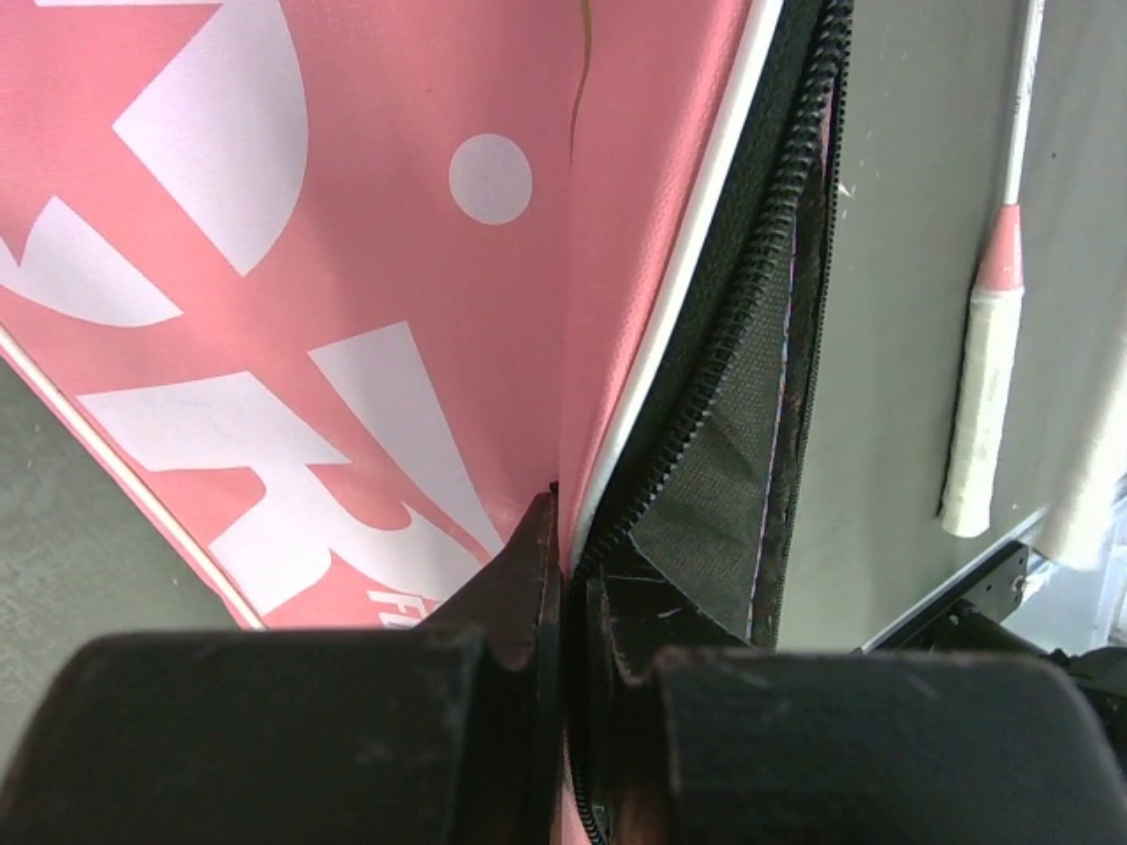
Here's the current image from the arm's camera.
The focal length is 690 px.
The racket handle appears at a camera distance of 0.39 m.
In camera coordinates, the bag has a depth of 0.20 m.
